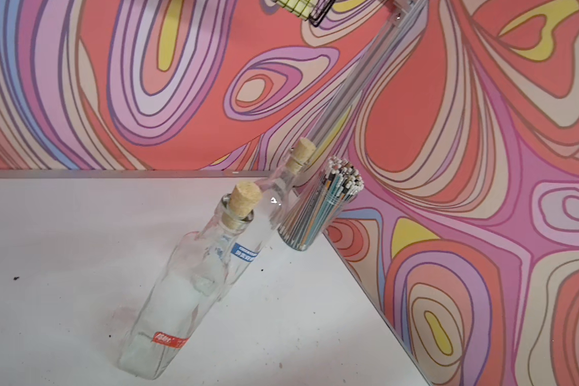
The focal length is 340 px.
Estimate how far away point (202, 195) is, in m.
0.675
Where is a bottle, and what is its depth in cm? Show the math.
Pixel: (191, 281)
Endpoints: (166, 264), (219, 293)
Span in pixels = √((219 − 166)² + (293 − 264)²) = 60 px
Real span ≈ 5.5 cm
Depth = focal length × real span / span in pixels = 340 × 5.5 / 60 = 31.2 cm
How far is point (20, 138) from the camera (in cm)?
48.2
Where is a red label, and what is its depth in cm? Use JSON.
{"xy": [161, 338], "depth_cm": 34.5}
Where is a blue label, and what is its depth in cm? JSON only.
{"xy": [245, 255], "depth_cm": 46.1}
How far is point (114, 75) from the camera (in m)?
0.495
